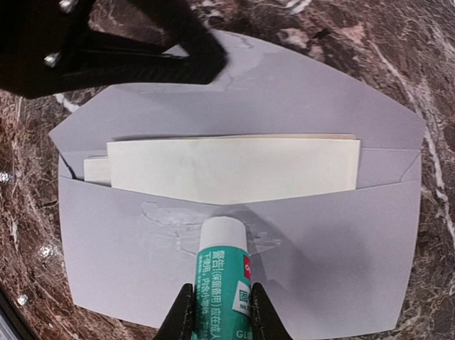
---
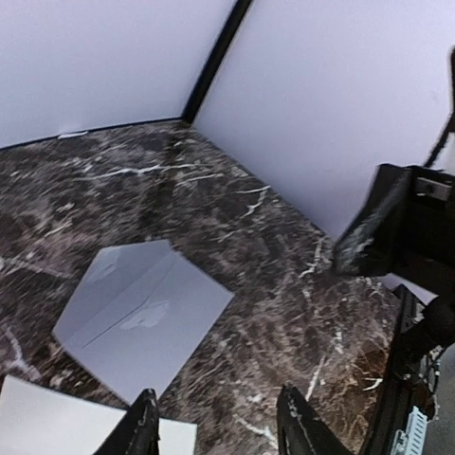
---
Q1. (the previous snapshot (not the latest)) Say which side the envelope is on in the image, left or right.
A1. Right

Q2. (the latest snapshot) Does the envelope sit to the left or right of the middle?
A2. Left

